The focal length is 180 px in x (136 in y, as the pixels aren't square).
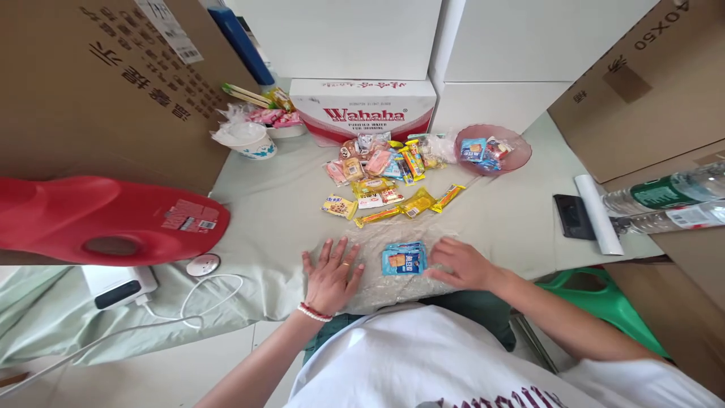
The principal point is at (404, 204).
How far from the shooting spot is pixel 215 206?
387mm

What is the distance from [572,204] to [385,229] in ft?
2.186

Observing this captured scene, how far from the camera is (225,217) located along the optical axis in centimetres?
41.7

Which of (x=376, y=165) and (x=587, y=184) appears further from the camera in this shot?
(x=587, y=184)

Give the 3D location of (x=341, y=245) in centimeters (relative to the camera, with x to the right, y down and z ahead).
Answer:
(-13.0, 11.2, 36.9)

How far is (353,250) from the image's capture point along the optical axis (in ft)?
1.217

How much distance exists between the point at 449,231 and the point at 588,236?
401 millimetres

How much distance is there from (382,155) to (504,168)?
38.5 centimetres

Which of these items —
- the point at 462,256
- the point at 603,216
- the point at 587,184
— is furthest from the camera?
the point at 587,184

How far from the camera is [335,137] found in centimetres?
51.2

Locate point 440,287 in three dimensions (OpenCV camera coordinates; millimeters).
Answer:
(77, 235, 384)

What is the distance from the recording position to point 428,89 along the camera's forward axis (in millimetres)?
427

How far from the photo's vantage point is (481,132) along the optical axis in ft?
1.886

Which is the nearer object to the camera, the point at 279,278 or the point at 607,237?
the point at 279,278

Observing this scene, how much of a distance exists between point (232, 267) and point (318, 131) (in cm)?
47.5

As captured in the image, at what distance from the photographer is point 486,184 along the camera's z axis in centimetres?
52.7

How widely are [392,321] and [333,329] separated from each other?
0.156 m

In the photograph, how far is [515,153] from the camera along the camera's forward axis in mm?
564

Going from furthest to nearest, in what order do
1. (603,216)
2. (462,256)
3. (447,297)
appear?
1. (603,216)
2. (447,297)
3. (462,256)

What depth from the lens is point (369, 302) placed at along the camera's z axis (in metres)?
0.352

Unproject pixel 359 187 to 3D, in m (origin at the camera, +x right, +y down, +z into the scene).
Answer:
(-0.115, -0.056, 0.454)

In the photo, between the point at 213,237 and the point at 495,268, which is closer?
the point at 495,268

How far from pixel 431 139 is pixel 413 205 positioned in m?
0.230
